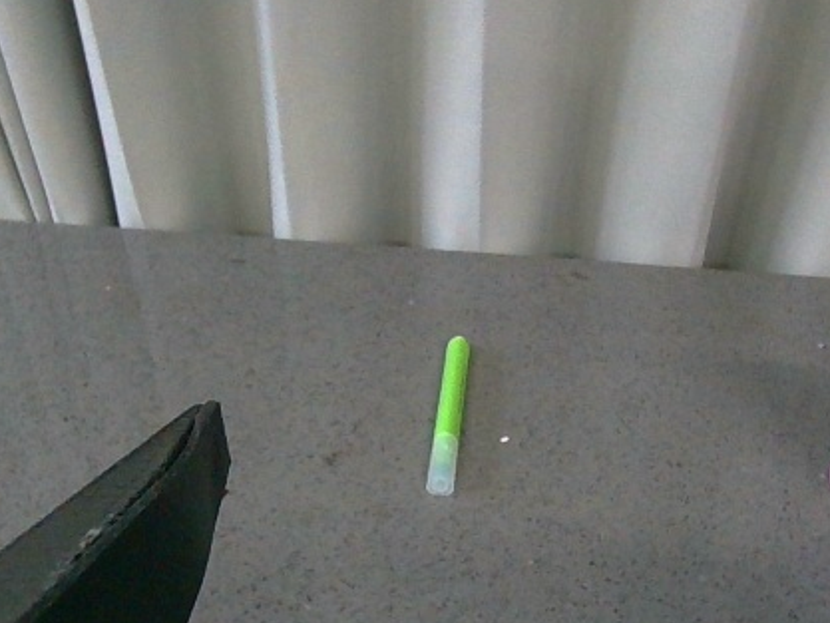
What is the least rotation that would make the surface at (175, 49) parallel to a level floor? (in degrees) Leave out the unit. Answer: 85
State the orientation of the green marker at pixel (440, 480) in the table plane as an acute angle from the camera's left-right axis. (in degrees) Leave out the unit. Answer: 83
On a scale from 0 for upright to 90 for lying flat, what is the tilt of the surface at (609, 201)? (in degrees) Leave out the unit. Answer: 4
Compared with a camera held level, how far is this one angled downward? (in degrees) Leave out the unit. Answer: 33
